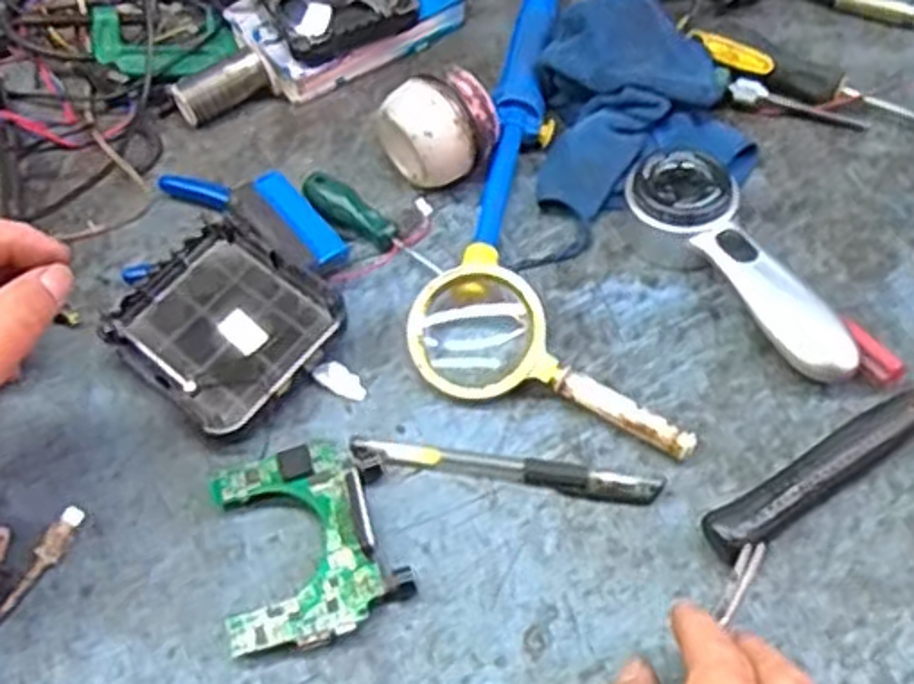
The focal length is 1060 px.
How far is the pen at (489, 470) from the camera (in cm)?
50.0
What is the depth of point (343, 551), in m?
0.463
